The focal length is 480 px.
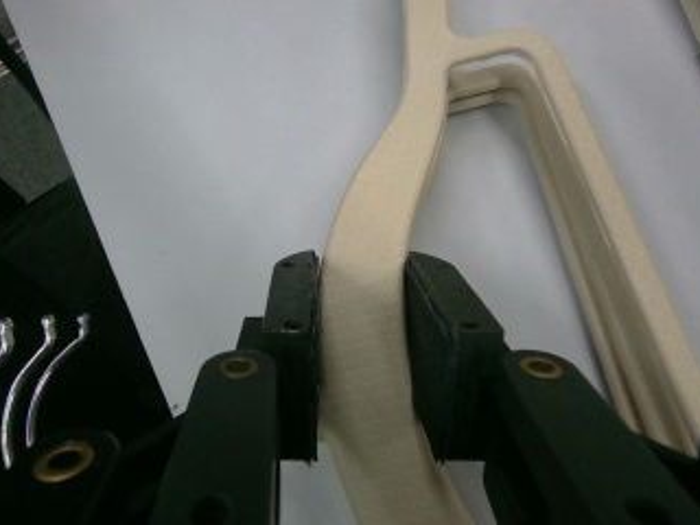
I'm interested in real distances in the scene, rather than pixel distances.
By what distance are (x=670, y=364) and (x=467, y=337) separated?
4.0 cm

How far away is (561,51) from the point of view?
13.6 centimetres

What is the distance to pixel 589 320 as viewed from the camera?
111mm

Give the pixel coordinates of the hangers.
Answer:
(425,121)

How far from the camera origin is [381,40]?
0.145 m

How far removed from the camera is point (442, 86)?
10.5cm

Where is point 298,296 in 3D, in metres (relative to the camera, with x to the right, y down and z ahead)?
(-0.009, 0.006, 0.082)

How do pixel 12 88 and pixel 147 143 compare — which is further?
pixel 12 88

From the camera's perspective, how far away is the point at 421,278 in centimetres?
8.6

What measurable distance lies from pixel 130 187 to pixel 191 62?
0.153 feet

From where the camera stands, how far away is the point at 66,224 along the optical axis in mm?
267

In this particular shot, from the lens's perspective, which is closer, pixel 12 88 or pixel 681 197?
pixel 681 197

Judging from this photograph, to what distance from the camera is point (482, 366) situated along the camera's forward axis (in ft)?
0.233

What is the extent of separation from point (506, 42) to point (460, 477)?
104 millimetres

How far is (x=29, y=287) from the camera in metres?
0.248

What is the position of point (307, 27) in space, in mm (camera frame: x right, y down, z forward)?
(-14, -75, 150)

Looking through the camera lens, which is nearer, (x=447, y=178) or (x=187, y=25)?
(x=447, y=178)

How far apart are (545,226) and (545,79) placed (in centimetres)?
3.6
